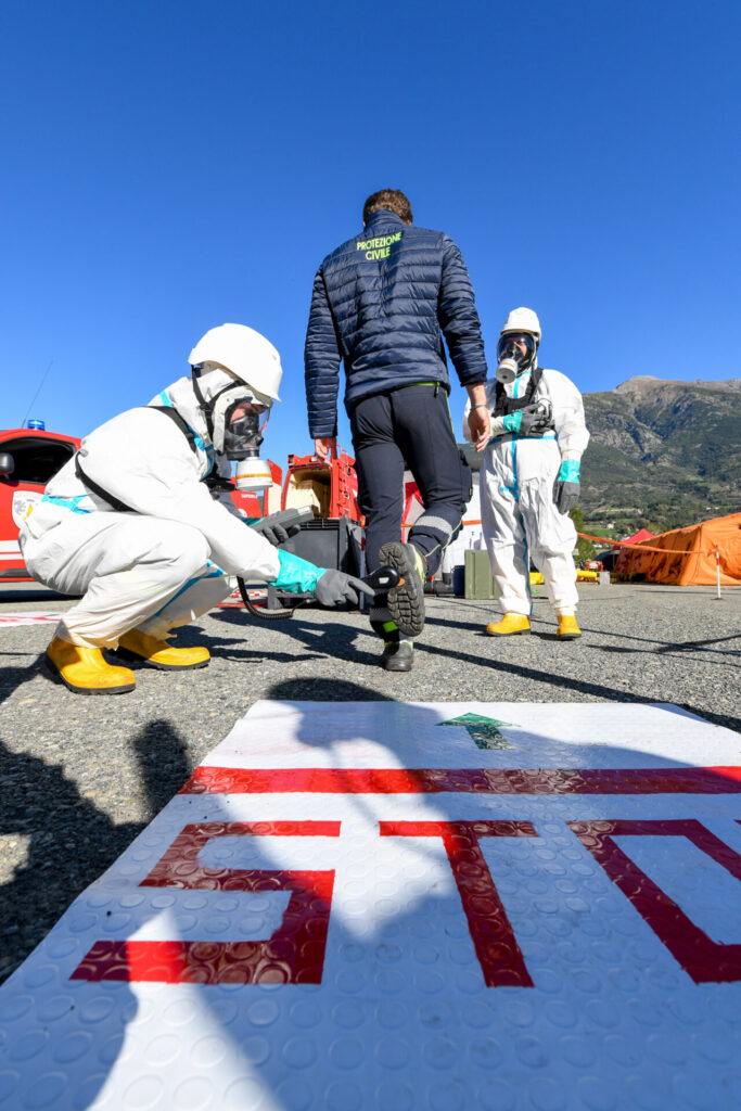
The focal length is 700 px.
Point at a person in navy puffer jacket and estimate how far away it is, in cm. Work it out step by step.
Location: (398, 392)
Opposite edges: (387, 189), (411, 665)
Apparent size = √((411 - 387)² + (665 - 189)²) = 477 px
Real size ≈ 170.9 cm
Distance from the camera = focal length · real size / apparent size = 700 · 170.9 / 477 = 250.8 cm
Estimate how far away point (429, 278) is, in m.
2.475
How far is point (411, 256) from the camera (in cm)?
247.8
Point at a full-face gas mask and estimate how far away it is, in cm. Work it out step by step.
Location: (234, 418)
Opposite edges: (201, 367), (256, 457)
Apparent size = √((256 - 201)² + (457 - 367)²) = 105 px
Real size ≈ 34.0 cm
Distance from the camera = focal length · real size / apparent size = 700 · 34.0 / 105 = 226.7 cm
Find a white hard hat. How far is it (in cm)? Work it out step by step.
Location: (241, 357)
Opposite edges: (201, 336), (281, 377)
Apparent size = √((281 - 201)² + (377 - 336)²) = 90 px
Real size ≈ 28.3 cm
Distance from the camera = focal length · real size / apparent size = 700 · 28.3 / 90 = 220.1 cm
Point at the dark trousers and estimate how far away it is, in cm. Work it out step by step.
Location: (412, 449)
Opposite edges: (399, 388), (430, 573)
Apparent size = √((430 - 399)² + (573 - 388)²) = 188 px
Real size ≈ 66.8 cm
Distance from the camera = focal length · real size / apparent size = 700 · 66.8 / 188 = 248.7 cm
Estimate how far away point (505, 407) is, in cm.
344.7
